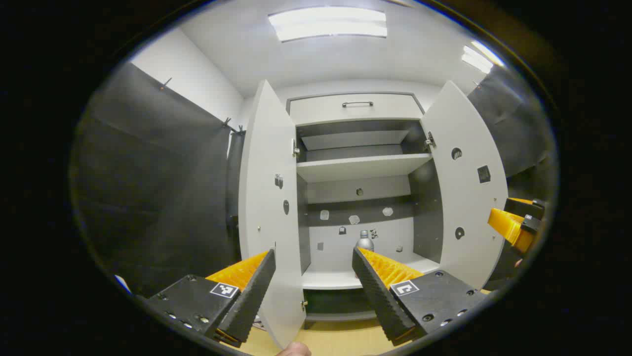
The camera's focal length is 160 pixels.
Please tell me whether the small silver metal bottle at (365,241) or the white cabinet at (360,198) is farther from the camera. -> white cabinet
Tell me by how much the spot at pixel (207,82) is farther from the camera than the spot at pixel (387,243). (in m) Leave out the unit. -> 0.60
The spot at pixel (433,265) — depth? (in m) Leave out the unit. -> 0.36
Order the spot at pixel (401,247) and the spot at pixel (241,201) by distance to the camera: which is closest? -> spot at pixel (241,201)
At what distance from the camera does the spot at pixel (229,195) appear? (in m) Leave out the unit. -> 0.96
